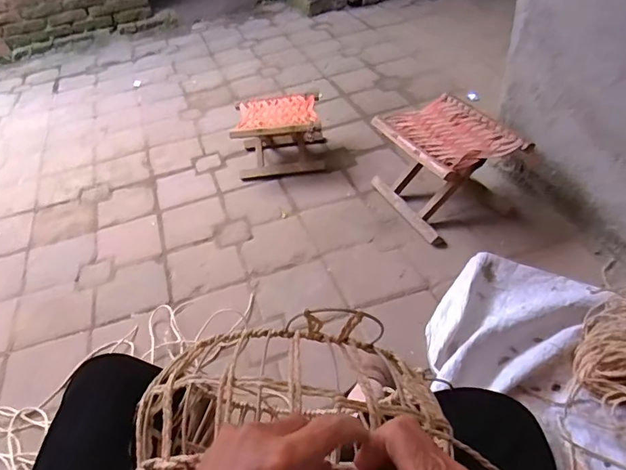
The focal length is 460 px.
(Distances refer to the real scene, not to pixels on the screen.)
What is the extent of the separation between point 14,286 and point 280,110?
3.190 ft

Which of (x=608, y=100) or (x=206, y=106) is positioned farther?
(x=206, y=106)

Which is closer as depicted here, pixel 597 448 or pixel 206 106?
pixel 597 448

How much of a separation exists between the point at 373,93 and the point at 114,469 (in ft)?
6.104

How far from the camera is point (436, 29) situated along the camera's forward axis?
2.421m

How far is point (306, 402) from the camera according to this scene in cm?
34.5

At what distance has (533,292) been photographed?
1137 millimetres

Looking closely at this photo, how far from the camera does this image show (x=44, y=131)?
2.014m

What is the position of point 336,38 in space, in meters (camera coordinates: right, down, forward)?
(0.120, -1.065, 2.527)

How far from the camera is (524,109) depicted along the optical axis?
133.1cm

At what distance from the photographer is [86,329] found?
113.2 cm

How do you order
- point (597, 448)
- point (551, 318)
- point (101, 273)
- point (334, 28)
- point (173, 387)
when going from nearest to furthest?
point (173, 387), point (597, 448), point (551, 318), point (101, 273), point (334, 28)

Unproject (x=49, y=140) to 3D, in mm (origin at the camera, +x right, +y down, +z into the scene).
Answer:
(-1139, -409, 1927)

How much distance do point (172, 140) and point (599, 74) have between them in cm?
141.1

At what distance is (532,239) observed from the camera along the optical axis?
4.170ft

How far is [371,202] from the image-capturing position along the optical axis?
142.8 centimetres

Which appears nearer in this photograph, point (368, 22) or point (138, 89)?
point (138, 89)

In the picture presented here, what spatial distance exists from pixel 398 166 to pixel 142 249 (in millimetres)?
854

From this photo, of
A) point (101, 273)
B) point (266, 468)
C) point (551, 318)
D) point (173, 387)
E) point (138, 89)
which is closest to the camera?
point (266, 468)

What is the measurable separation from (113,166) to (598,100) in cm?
154.3

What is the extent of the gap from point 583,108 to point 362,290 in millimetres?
665

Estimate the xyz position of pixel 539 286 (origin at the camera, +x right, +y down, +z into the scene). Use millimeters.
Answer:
(536, 122, 1147)

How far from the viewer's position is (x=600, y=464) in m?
0.855
